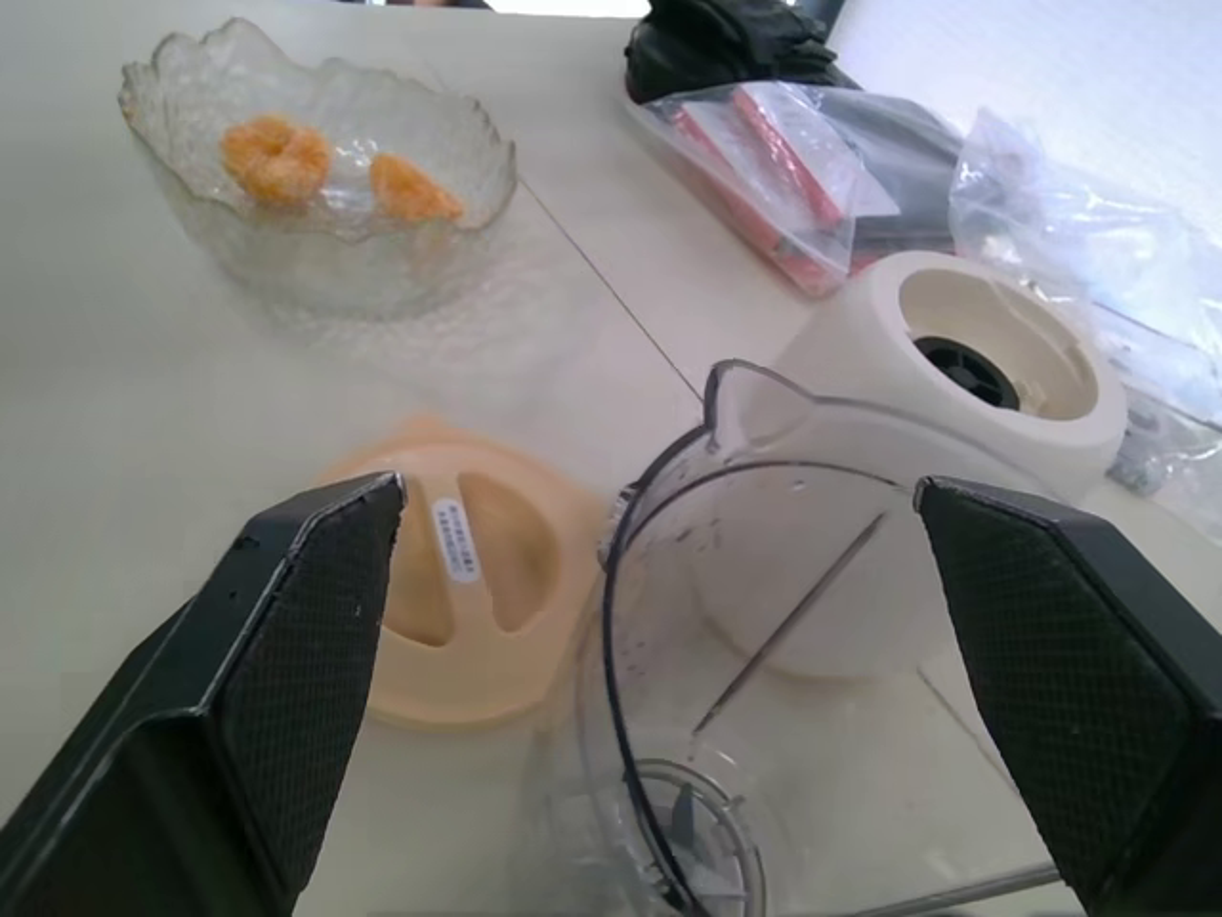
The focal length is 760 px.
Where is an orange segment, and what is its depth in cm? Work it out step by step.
Location: (273, 157)
Edges: (222, 159), (329, 159)
Apparent size = 329 - 222 = 107 px
Actual size ~ 5.1 cm
Distance = focal length * actual size / apparent size = 760 * 5.1 / 107 = 36.2 cm
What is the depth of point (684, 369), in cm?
42.5
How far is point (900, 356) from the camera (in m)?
0.24
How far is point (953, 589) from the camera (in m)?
0.09
